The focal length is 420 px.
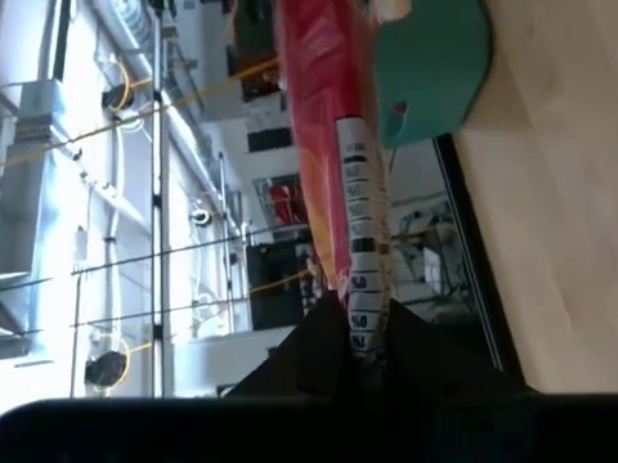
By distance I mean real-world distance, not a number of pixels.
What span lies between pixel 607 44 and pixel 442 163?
275mm

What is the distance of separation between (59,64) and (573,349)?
4.133 metres

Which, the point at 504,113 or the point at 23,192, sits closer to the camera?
the point at 504,113

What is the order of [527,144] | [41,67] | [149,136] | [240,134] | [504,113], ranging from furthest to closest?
[240,134] → [149,136] → [41,67] → [504,113] → [527,144]

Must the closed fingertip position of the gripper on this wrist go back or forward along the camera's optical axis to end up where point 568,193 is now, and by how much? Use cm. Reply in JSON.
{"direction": "forward", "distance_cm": 20.2}

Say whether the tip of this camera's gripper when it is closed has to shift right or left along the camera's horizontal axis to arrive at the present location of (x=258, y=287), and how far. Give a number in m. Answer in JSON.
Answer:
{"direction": "left", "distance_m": 0.360}

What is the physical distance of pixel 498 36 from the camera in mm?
379

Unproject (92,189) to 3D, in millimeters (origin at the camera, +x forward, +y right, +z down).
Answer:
(3521, -1806, -348)

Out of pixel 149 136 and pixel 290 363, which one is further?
pixel 149 136

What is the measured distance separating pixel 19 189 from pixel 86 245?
2.296ft

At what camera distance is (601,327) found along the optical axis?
0.294 m

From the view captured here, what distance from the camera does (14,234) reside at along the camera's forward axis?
2611mm

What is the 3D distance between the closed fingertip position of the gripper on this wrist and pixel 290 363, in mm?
47

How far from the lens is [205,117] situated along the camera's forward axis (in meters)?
5.433

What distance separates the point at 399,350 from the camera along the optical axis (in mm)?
72

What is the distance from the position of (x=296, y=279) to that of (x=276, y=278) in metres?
0.142

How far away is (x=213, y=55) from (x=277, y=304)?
12.774 feet

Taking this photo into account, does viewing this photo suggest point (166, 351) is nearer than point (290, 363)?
No

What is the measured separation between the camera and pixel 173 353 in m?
3.702

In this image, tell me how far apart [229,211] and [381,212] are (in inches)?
189.44

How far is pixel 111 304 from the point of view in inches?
133.12

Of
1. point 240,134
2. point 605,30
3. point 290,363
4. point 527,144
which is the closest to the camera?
point 290,363

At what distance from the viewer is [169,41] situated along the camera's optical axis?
536.0 cm

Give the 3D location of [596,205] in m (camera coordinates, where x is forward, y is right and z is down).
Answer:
(0.282, 0.200, -0.018)

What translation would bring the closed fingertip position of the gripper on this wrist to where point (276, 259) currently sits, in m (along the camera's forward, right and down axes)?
(2.804, -0.239, 0.173)

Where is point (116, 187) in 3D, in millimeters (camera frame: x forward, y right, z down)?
(3867, -1760, -406)

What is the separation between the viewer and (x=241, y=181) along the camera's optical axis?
5.271 metres
